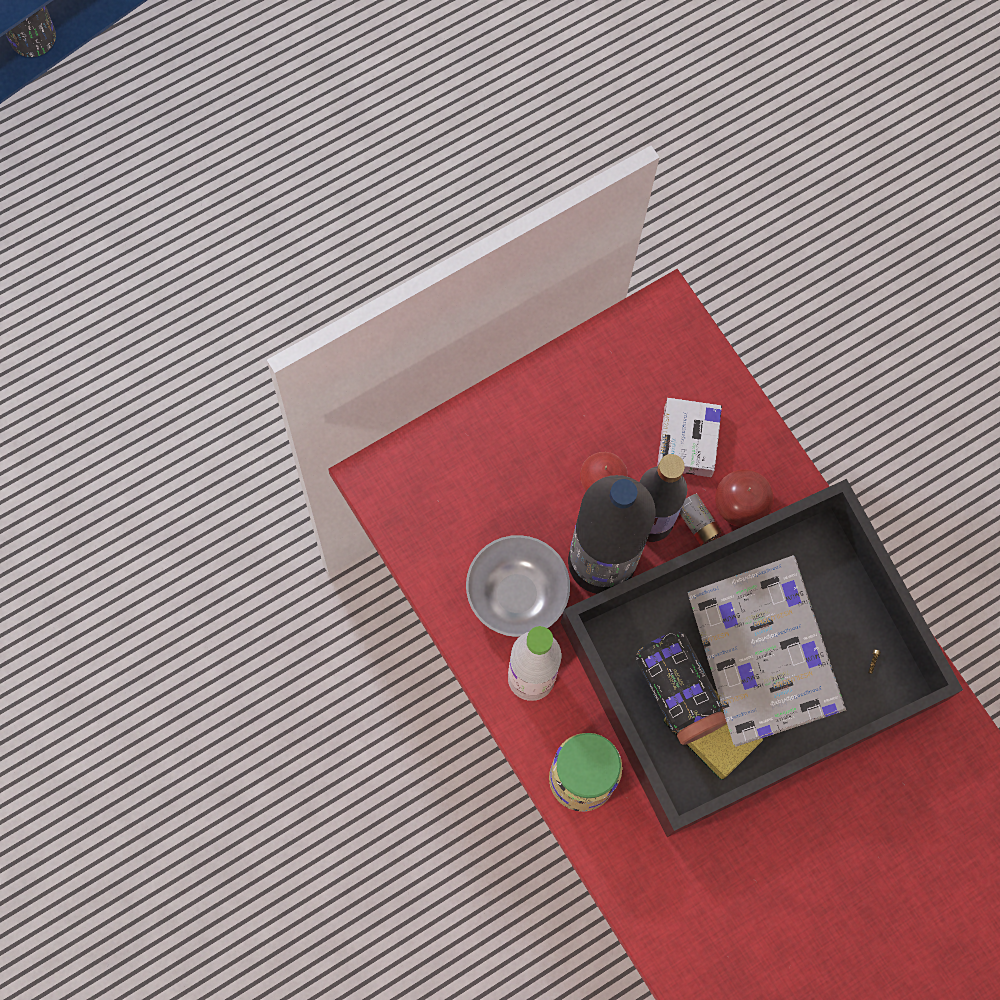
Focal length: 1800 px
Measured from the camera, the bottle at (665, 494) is 7.1 ft away.
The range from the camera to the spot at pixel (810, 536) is 7.6 ft.
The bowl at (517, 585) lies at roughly 7.6 ft from the camera.
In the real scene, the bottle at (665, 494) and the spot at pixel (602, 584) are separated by 0.5 ft, point to point.
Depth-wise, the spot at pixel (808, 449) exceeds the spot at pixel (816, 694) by 3.7 ft.
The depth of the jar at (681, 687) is 7.1 ft.
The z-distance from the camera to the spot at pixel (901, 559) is 10.6 ft.
